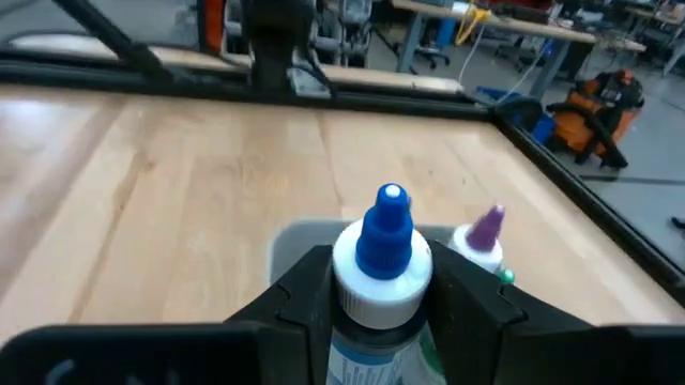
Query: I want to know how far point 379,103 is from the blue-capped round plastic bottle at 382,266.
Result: 46.2 centimeters
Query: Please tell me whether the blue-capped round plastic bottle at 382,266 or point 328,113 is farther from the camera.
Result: point 328,113
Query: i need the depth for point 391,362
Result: 9.8 centimeters
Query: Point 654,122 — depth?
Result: 340.5 centimeters
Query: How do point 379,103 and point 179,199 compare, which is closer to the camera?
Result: point 179,199
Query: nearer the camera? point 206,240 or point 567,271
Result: point 206,240
